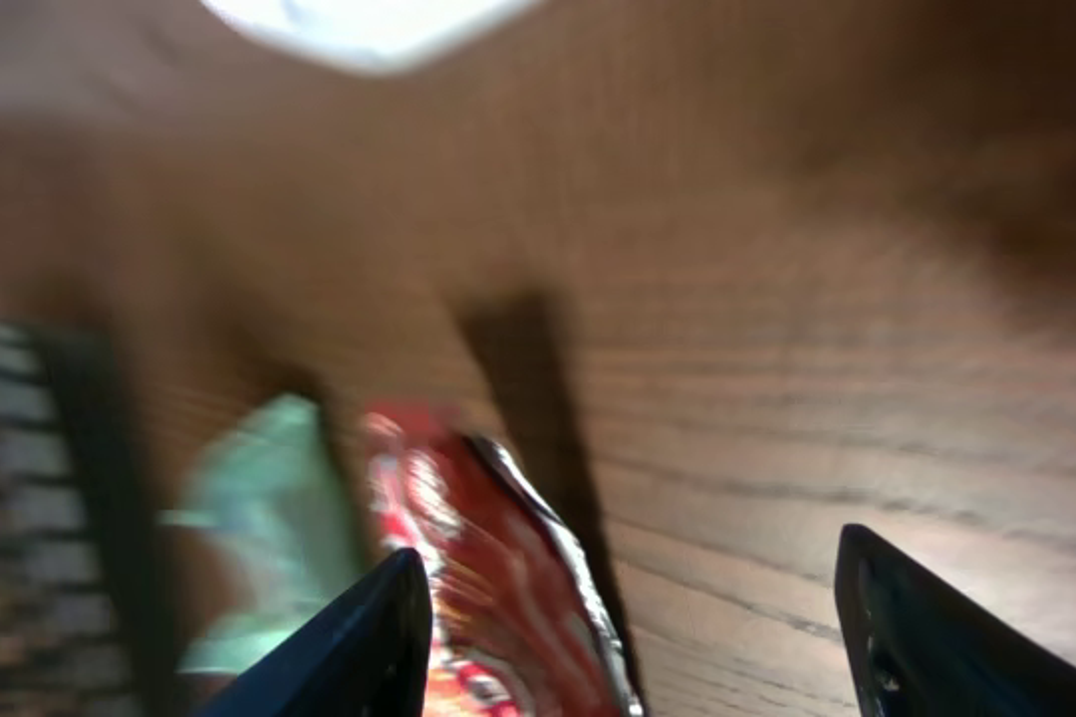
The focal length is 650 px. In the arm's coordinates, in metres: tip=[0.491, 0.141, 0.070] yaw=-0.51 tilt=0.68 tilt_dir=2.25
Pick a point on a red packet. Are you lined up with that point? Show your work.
Red packet: at (525, 650)
Spot straight below the gripper: (802, 456)
Gap right in the image ≈ -0.068 m
Gap up in the image ≈ -0.067 m
Image right, in the arm's axes = (cos(yaw), sin(yaw)) = (cos(-0.51), sin(-0.51)) = (0.873, -0.488)
Image up, in the arm's axes = (-sin(yaw), cos(yaw)) = (0.488, 0.873)
Move = gap right × image right + gap up × image up = -0.068 × (0.873, -0.488) + (-0.067) × (0.488, 0.873) = (-0.092, -0.025) m
New position = tip + move = (0.491, 0.141) + (-0.092, -0.025) = (0.399, 0.116) m
Length of the move = √((-0.092)² + (-0.025)²) = 0.095 m
Lined up (within 0.02 m)? 0.095 ≥ 0.02, so no
